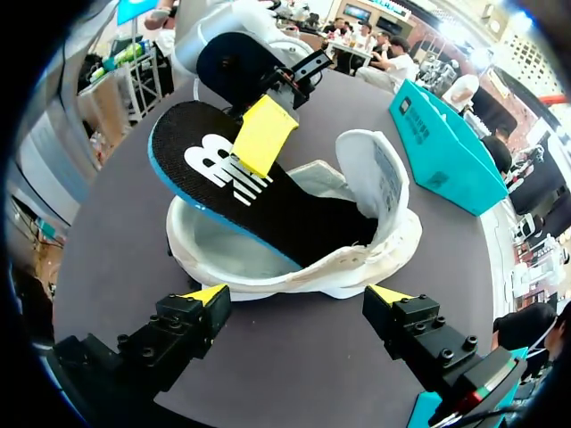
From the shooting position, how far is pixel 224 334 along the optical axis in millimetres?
162

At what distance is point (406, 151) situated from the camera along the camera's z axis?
392 millimetres

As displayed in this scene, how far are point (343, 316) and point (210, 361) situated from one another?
16.4cm

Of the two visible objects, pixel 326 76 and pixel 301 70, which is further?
pixel 326 76

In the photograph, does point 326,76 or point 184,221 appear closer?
point 184,221

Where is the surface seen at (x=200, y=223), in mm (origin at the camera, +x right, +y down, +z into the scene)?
(-67, 3, 116)

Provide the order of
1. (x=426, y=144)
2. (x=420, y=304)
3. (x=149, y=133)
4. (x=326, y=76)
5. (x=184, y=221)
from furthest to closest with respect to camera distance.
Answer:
(x=326, y=76), (x=426, y=144), (x=149, y=133), (x=184, y=221), (x=420, y=304)

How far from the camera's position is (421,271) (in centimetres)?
24.8

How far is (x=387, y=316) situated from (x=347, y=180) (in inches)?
4.03

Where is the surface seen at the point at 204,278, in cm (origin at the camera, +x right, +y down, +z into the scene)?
(-6.5, 4.1, 11.4)

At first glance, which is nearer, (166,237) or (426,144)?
(166,237)

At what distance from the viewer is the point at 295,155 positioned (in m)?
0.30

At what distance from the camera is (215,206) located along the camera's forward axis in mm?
75

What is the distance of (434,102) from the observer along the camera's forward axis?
0.43 metres

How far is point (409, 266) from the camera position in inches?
9.73

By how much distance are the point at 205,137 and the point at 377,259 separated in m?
0.17

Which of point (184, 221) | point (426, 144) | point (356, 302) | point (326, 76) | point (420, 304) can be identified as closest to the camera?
point (420, 304)

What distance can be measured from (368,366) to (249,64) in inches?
13.79

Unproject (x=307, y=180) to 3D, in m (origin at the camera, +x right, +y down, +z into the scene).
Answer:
(0.007, -0.030, 0.146)

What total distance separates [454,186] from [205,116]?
1.523 feet

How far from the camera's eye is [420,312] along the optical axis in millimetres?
63

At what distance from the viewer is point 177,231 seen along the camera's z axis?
0.312ft

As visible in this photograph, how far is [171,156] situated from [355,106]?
530 millimetres
